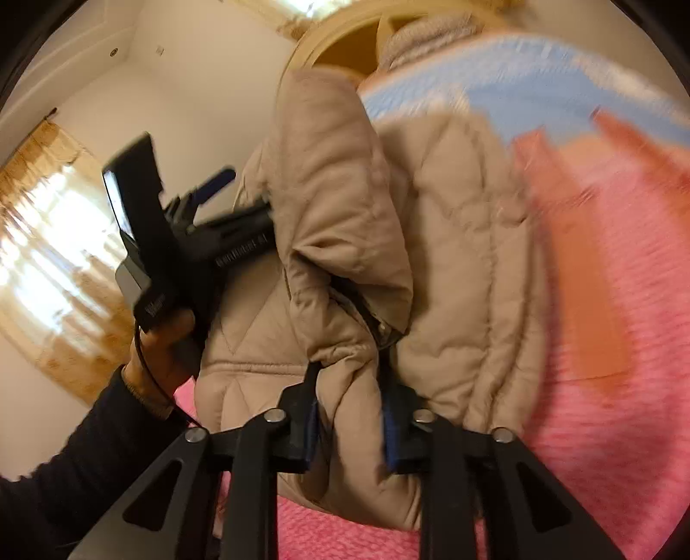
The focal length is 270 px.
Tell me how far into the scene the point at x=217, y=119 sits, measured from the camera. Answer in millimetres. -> 1798 millimetres
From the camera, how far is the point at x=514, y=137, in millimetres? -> 223 millimetres
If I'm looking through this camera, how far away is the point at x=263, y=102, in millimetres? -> 1630 millimetres
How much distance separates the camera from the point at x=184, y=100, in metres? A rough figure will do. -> 1.60 metres
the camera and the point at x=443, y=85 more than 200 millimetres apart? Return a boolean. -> true
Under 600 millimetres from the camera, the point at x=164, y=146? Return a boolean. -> false
